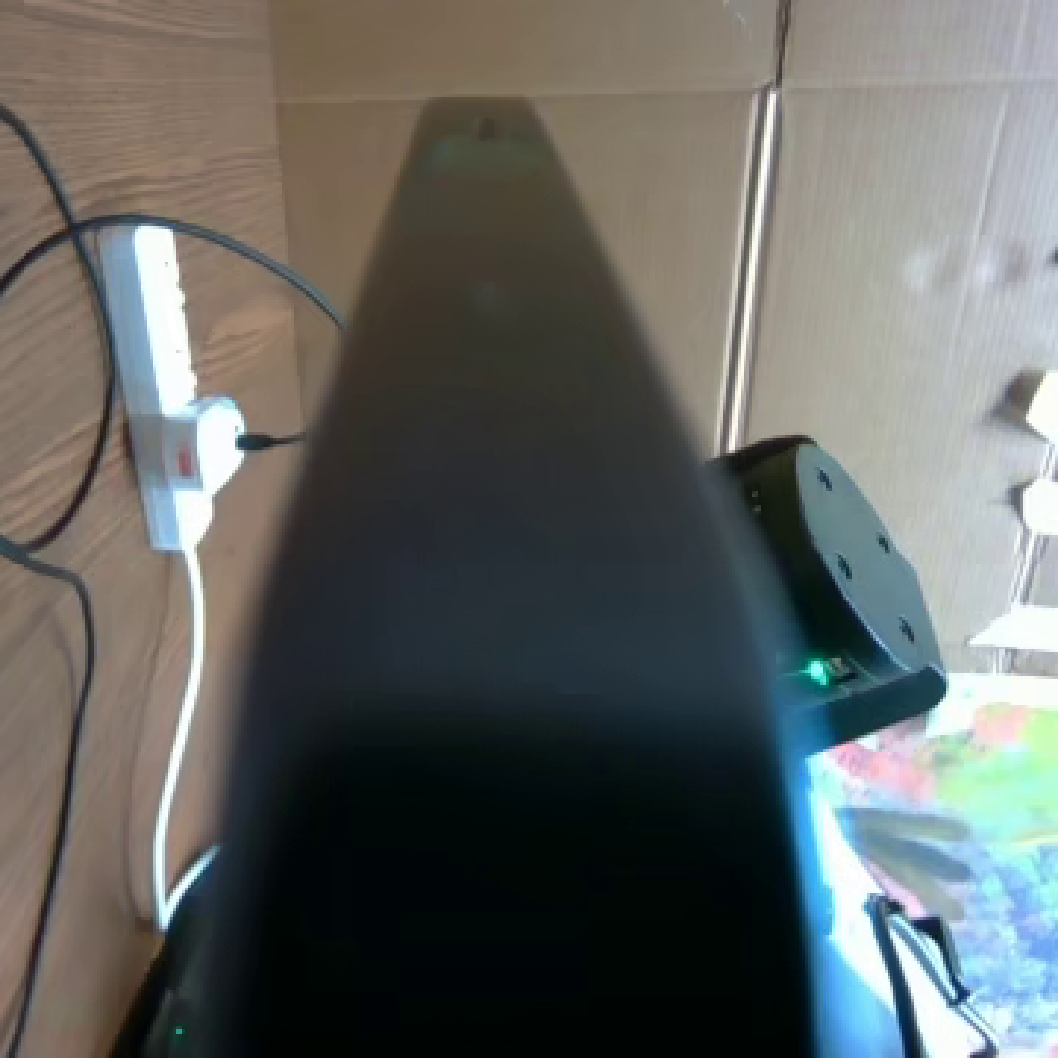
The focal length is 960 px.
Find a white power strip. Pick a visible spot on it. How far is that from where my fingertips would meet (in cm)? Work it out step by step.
Where the fingertips would meet: at (392, 868), depth ≈ 9.5 cm
White power strip: at (186, 427), depth ≈ 57.2 cm
Forward = object depth - fingertip depth = 57.2 - 9.5 = 47.7 cm
Right of the fingertips ≈ -12.8 cm
Down from the fingertips ≈ -9.5 cm
Distance = √(forward² + right² + down²) = √(47.7² + (-12.8)² + (-9.5)²) = 50.3 cm
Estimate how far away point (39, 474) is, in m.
0.48
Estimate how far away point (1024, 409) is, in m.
0.89
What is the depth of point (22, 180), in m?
0.46
